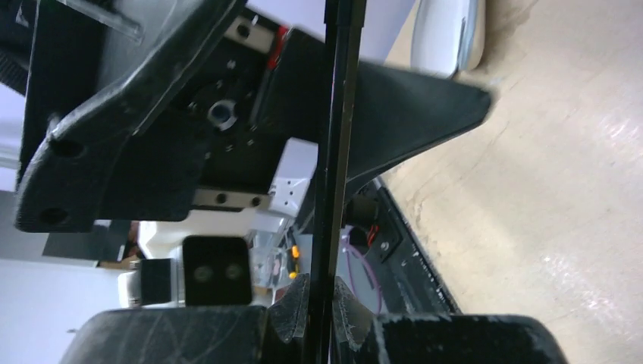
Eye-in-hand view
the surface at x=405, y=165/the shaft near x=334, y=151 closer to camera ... The shaft near x=334, y=151
